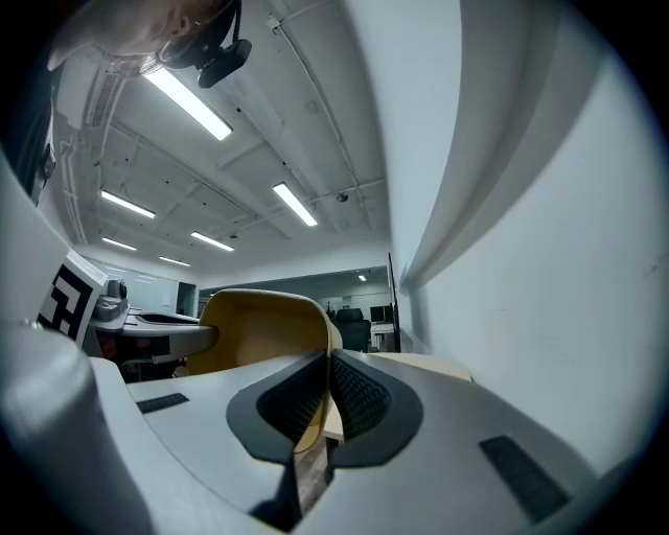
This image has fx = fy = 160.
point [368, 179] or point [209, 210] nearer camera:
Point [368, 179]
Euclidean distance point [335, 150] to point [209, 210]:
342 centimetres
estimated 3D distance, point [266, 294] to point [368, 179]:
277 centimetres
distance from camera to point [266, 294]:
15 centimetres
